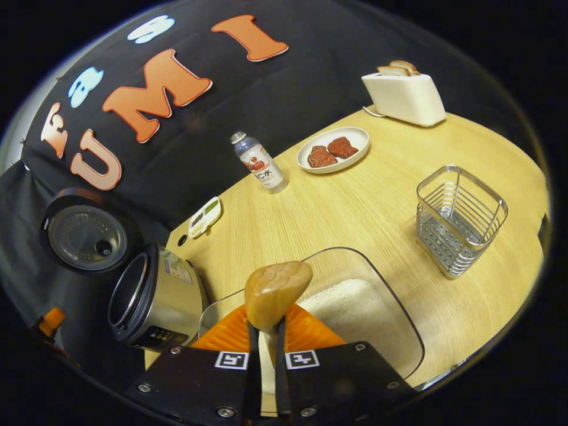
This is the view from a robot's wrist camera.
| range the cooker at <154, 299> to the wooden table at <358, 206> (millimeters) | 384 |
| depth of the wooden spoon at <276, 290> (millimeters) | 90 |
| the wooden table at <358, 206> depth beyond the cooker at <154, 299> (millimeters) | 138 |
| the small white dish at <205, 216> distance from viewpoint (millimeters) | 652 |
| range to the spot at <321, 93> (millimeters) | 560 |
